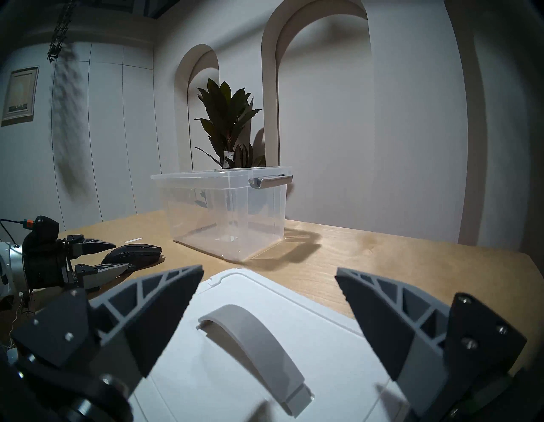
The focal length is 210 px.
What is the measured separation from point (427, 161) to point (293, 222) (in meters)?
0.959

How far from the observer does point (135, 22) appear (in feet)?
6.458

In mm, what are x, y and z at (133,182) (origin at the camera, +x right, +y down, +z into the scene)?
(-1665, -335, 2397)

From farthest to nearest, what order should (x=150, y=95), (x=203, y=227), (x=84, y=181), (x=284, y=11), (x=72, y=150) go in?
1. (x=150, y=95)
2. (x=84, y=181)
3. (x=72, y=150)
4. (x=284, y=11)
5. (x=203, y=227)

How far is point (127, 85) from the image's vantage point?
2.134 m

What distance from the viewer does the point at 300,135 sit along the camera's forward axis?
5.407 ft

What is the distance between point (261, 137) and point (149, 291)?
1.665 meters

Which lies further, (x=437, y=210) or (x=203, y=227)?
(x=437, y=210)

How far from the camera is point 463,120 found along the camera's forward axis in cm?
87.4

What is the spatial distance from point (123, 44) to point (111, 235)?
2.770 metres

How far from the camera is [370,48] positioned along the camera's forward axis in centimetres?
119.9

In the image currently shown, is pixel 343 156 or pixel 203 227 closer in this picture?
pixel 203 227

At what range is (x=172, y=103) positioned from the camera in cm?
227.4

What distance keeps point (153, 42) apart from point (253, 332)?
3438mm

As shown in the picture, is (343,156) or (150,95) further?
(150,95)

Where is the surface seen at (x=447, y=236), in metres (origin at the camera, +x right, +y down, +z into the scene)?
(1.010, 0.152, 1.034)

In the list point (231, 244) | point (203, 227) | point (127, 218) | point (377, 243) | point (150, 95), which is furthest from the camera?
point (150, 95)

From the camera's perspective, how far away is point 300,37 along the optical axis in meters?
1.469

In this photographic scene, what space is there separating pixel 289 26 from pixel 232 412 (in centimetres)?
215.0

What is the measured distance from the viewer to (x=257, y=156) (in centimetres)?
167.8

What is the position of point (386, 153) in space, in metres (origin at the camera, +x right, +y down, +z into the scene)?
(0.692, -0.328, 1.158)

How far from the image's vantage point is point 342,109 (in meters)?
1.406

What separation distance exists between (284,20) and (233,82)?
2.157 feet
